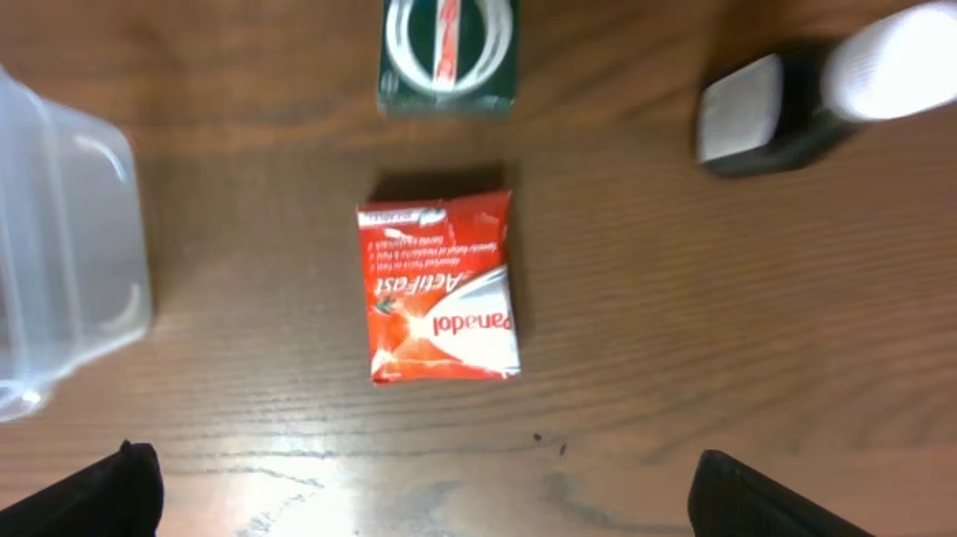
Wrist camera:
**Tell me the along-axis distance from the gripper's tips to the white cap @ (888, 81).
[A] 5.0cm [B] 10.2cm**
B

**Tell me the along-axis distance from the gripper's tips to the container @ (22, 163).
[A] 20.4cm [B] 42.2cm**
A

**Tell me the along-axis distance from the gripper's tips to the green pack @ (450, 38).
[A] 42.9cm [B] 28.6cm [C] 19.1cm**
C

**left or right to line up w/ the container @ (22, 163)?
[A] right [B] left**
B

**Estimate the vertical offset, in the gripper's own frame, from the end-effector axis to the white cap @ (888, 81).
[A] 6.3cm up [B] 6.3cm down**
A

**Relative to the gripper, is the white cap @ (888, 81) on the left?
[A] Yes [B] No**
B

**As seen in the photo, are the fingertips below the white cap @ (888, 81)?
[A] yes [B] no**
A

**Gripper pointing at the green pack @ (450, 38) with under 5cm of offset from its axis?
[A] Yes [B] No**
B

